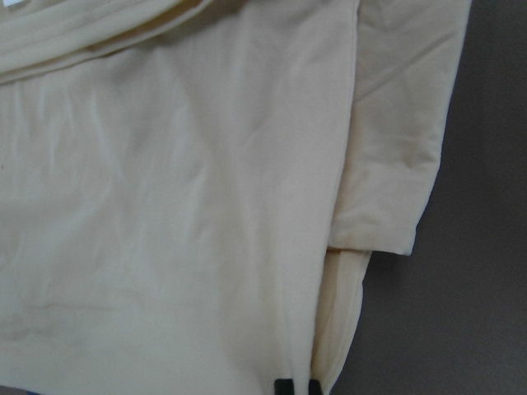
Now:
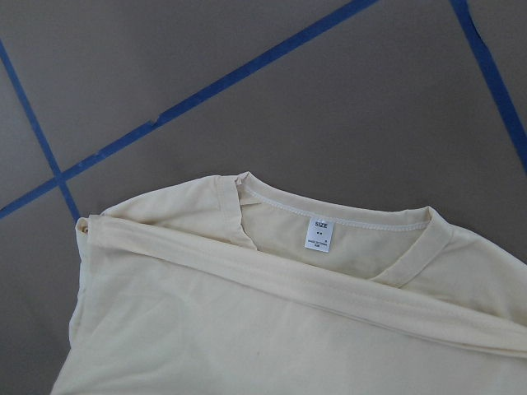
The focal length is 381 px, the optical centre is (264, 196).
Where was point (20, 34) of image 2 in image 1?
out of view
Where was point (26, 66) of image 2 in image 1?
out of view
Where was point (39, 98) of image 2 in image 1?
out of view
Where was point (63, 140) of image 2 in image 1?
out of view
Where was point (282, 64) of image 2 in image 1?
out of view
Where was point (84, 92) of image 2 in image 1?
out of view
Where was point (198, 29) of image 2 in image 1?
out of view
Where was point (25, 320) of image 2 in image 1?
out of view
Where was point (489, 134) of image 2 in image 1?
out of view
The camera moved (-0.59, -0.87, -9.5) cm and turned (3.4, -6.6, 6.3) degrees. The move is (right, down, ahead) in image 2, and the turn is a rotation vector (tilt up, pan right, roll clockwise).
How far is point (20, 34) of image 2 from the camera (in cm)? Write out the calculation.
Same point in image 1: out of view, so can't triangulate
Estimated depth ≈ 38.8 cm
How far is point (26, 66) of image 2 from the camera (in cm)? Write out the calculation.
Same point in image 1: out of view, so can't triangulate
Estimated depth ≈ 39.0 cm
